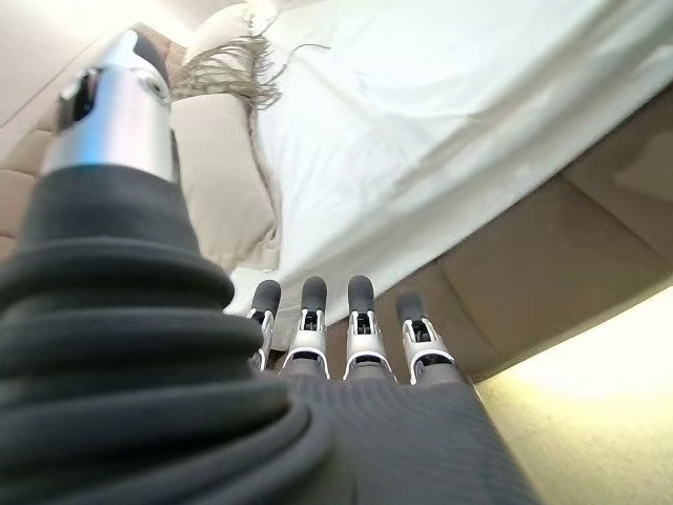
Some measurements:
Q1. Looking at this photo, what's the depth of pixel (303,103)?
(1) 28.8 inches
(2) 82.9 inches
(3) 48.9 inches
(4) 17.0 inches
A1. (1) 28.8 inches

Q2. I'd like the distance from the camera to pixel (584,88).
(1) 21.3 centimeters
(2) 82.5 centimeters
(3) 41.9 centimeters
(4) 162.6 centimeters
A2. (3) 41.9 centimeters

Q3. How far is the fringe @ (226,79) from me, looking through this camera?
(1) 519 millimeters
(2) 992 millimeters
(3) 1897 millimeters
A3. (2) 992 millimeters

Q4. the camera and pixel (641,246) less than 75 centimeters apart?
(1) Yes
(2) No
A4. (1) Yes

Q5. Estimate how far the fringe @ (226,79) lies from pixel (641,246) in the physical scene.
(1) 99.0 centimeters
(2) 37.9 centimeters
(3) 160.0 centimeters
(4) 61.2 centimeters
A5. (1) 99.0 centimeters

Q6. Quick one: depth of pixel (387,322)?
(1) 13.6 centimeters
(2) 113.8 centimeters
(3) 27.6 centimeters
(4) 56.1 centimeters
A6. (4) 56.1 centimeters

